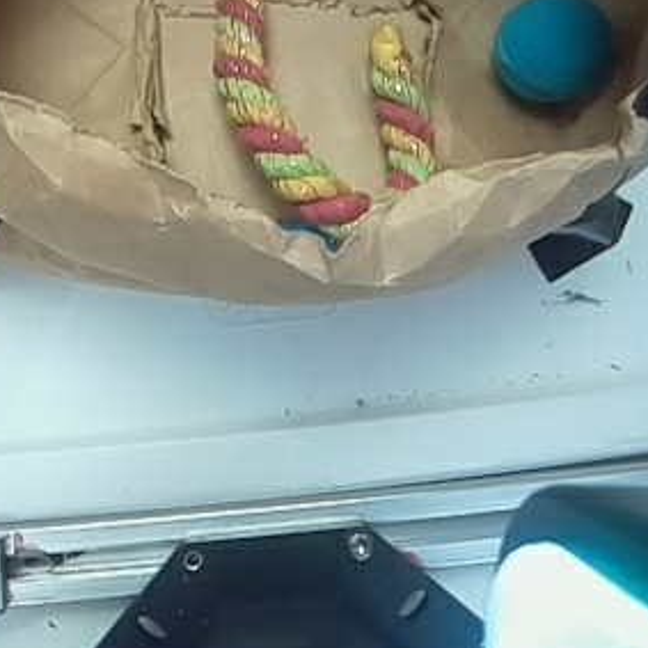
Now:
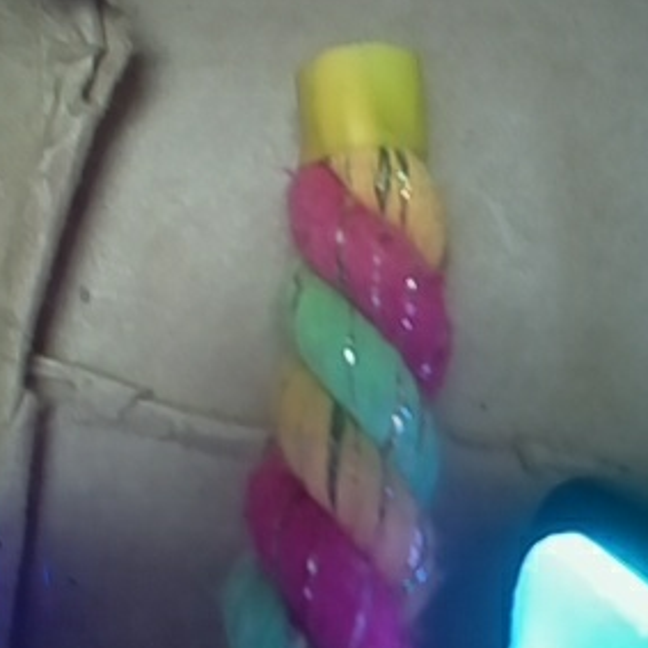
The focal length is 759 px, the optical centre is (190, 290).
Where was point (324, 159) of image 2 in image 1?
out of view
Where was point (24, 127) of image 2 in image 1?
out of view
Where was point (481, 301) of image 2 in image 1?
out of view
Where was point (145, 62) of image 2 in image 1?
out of view
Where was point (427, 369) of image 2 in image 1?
out of view
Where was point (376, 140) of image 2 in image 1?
out of view
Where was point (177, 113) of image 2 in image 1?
out of view
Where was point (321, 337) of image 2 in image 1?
out of view
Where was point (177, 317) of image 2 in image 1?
out of view
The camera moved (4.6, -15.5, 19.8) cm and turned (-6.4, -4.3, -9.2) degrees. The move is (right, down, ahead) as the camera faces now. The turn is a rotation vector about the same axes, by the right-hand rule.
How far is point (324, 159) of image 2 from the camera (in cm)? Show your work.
Match in image 1: out of view, so can't triangulate
Depth by eye ≈ 7.5 cm
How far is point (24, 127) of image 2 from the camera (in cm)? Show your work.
Match in image 1: out of view, so can't triangulate
Depth by eye ≈ 8.6 cm
